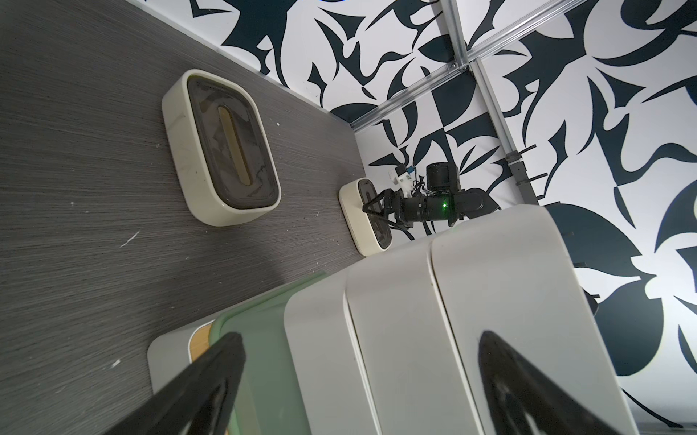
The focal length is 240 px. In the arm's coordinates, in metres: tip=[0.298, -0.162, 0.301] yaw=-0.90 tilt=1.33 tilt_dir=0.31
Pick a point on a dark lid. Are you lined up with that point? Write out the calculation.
Dark lid: at (233, 144)
Going straight down, the gripper lands at: (102, 388)
Error right in the image ~ -0.009 m (as if seen from straight overhead; perspective puts the point's pixel right of the landing spot)
Error up in the image ~ 0.269 m
Image right, in the arm's axes = (cos(yaw), sin(yaw)) = (cos(-0.90), sin(-0.90)) = (0.622, -0.783)
Image up, in the arm's axes = (-sin(yaw), cos(yaw)) = (0.783, 0.622)
Move = error right * image right + error up * image up = -0.009 * (0.622, -0.783) + 0.269 * (0.783, 0.622) = (0.205, 0.174) m
Goal = tip + move = (0.298, -0.162) + (0.205, 0.174) = (0.503, 0.012) m
Length of the move = sqrt(0.205**2 + 0.174**2) = 0.269 m
Lined up (within 0.02 m)? 0.269 >= 0.02, so no
